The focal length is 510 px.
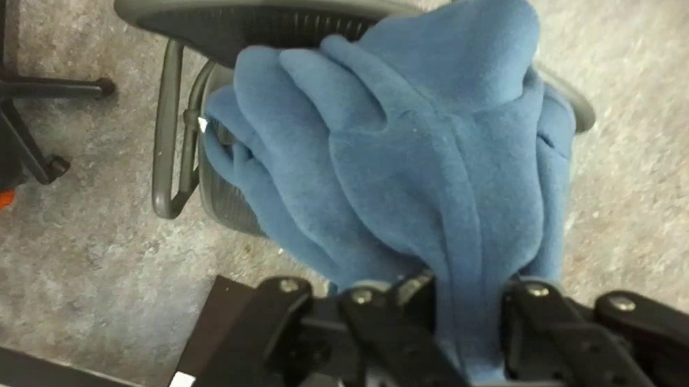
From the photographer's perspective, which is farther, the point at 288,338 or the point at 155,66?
the point at 155,66

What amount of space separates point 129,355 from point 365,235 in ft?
6.752

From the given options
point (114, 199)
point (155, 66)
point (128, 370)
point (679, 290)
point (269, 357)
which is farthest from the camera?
point (128, 370)

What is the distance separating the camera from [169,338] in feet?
6.237

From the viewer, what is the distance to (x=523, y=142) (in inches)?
5.54

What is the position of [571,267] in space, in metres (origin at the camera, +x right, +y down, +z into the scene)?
(0.789, 0.258, 1.742)

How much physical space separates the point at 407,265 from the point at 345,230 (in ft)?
0.063

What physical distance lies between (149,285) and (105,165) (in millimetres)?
455

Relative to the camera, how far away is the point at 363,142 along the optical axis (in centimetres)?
13.9

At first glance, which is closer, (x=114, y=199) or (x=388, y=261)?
(x=388, y=261)

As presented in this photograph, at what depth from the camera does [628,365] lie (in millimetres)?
89

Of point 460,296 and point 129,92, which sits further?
point 129,92

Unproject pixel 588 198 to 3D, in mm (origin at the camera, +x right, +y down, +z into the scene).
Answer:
(784, 15, 1619)

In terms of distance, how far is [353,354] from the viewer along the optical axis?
0.109m

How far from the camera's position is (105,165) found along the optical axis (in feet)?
5.226

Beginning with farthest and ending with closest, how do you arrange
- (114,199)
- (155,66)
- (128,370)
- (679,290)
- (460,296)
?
(128,370)
(679,290)
(114,199)
(155,66)
(460,296)

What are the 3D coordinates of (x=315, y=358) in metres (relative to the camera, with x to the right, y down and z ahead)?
(-0.006, 0.032, 0.100)

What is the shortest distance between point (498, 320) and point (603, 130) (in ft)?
5.192

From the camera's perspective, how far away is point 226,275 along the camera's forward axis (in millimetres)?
1777

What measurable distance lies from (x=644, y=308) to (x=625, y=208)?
174.6 cm

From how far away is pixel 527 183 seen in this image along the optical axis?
0.446 ft

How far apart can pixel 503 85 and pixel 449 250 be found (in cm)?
5.1

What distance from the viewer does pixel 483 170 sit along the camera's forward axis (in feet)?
0.445
